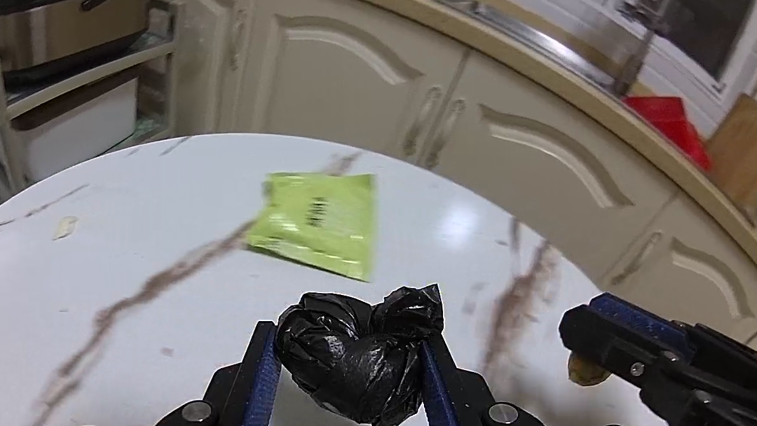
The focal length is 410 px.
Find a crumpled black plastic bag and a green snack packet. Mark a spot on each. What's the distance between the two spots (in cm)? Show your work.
Crumpled black plastic bag: pixel (360, 365), depth: about 11.1 cm
Green snack packet: pixel (317, 224), depth: about 25.9 cm
Difference in the image plane: about 5.1 cm
Depth difference = 25.9 - 11.1 = 14.8 cm
Total distance = sqrt(difference in the image plane^2 + depth difference^2) = sqrt(5.1^2 + 14.8^2) = 15.7 cm
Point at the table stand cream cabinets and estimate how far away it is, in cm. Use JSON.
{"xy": [345, 79], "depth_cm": 70.6}
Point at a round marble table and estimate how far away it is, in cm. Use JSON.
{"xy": [27, 301], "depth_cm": 17.2}
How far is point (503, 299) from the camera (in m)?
0.276
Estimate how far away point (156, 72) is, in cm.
78.1
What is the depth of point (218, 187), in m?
0.274
